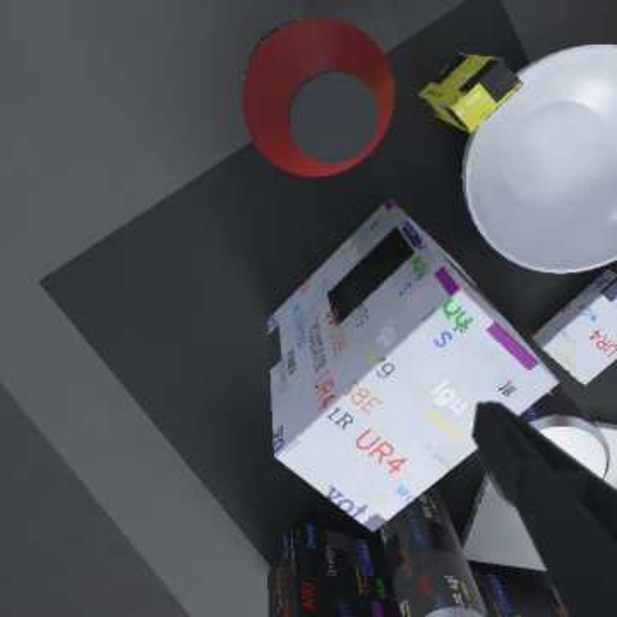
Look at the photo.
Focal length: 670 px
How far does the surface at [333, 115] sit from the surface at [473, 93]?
0.16 m
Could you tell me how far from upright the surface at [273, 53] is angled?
24°
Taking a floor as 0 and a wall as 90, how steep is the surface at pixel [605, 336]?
0°
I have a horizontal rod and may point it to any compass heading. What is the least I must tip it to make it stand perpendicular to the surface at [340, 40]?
25°
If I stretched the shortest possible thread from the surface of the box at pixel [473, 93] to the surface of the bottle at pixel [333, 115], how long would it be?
0.04 m
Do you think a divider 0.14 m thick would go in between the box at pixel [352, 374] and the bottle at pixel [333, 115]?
Nope
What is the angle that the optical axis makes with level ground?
67°
